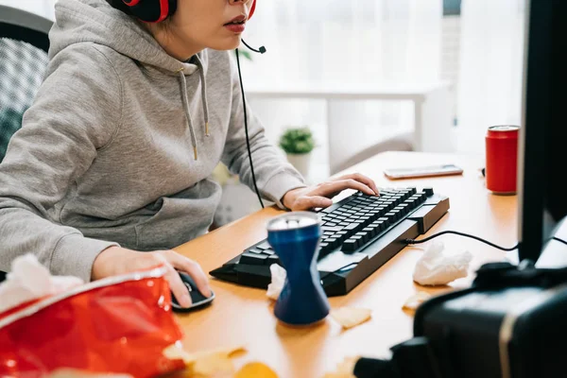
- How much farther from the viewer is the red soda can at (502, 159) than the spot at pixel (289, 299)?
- 0.42 metres
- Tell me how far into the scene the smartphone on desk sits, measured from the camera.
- 1.80 metres
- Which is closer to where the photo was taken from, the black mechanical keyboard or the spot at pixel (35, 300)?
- The spot at pixel (35, 300)
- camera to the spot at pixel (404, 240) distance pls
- 1.39 metres
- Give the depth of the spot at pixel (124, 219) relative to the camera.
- 1.64 metres
